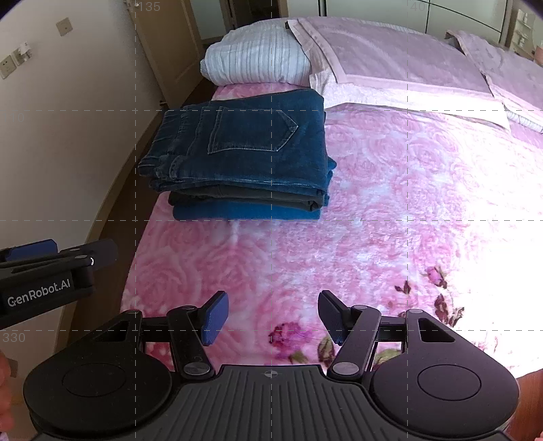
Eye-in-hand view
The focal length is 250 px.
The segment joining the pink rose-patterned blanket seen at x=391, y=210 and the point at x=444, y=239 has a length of 5.0 in.
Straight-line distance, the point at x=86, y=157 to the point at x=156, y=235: 39.1 in.
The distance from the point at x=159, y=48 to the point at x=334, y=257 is 67.8 in.
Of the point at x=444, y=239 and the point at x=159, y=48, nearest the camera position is the point at x=444, y=239.
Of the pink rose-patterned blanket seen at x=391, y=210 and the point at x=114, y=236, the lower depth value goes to the pink rose-patterned blanket seen at x=391, y=210.
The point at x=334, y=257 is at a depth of 16.4 in.
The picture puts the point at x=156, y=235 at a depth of 18.1 in.
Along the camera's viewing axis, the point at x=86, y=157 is 39.5 in out.
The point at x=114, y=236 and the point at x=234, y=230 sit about 40.7 in from each other.
